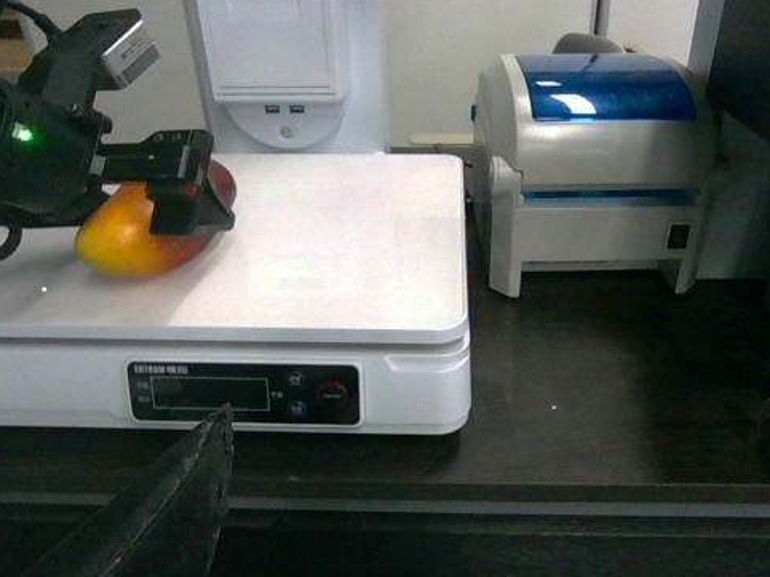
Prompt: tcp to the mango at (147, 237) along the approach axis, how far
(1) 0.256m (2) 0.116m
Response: (1) 0.256m

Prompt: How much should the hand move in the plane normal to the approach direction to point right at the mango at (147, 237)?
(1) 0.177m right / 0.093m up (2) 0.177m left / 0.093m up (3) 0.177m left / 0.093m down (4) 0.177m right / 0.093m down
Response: (3) 0.177m left / 0.093m down

